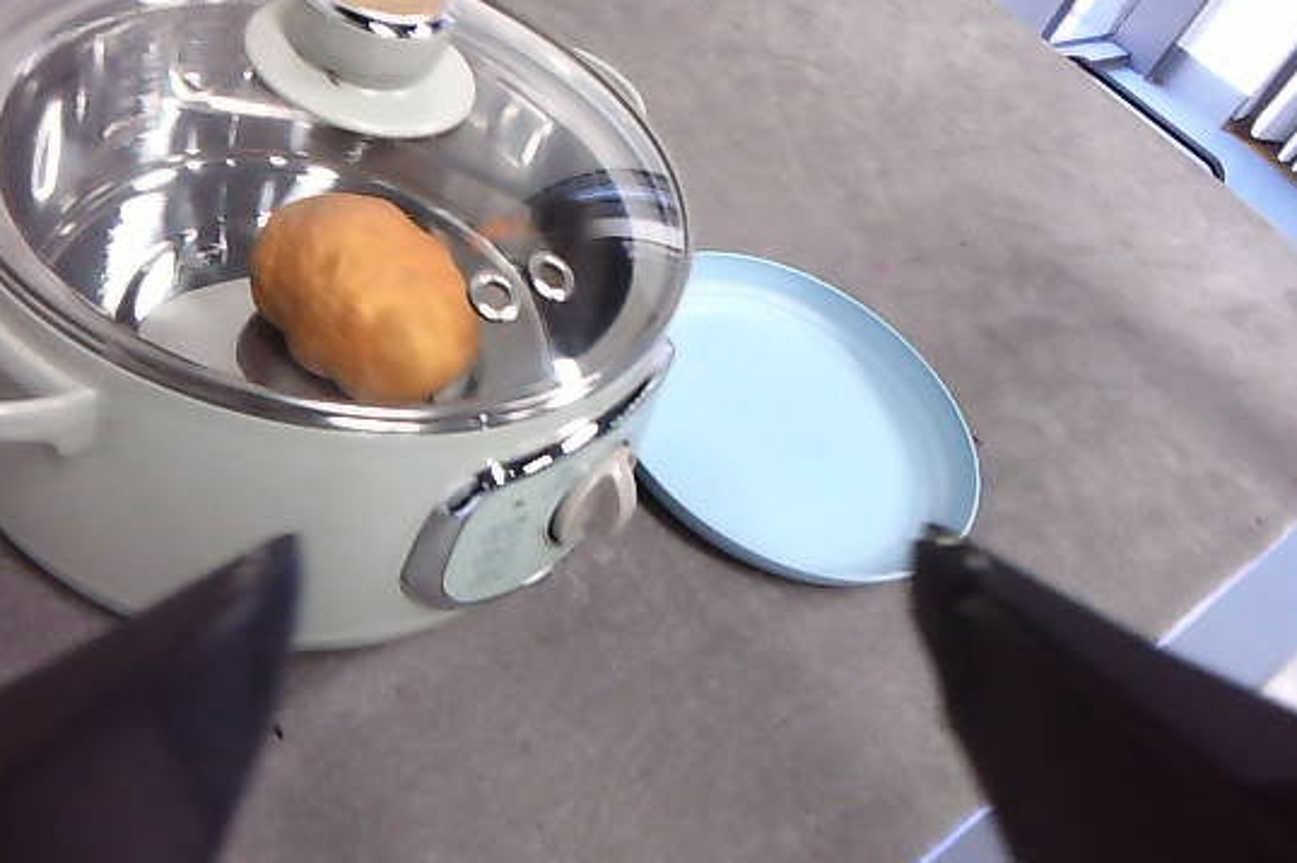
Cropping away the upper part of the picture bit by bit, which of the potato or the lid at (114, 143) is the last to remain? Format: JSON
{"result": "the potato"}
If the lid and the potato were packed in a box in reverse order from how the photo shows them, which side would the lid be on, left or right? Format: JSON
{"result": "right"}
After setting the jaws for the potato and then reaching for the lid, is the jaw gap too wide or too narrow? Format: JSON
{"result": "too narrow"}
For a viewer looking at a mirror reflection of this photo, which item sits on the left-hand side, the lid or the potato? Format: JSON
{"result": "the potato"}
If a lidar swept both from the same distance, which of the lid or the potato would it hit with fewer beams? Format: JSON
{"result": "the potato"}
